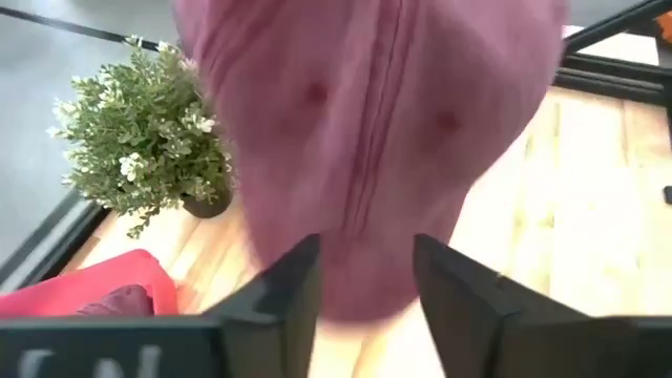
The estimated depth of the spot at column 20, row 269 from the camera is 42.3cm.
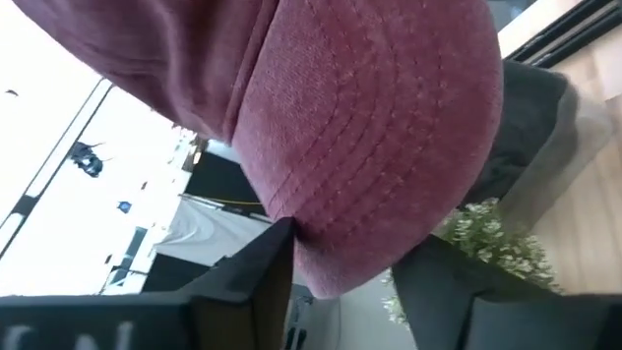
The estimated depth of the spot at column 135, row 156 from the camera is 398.0cm.
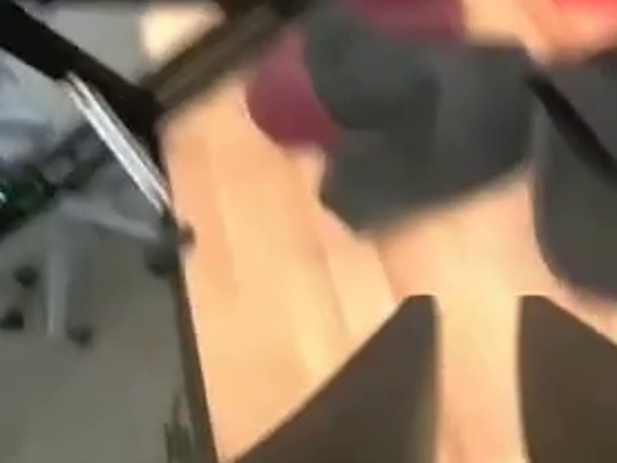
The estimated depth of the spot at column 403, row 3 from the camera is 64.6cm.
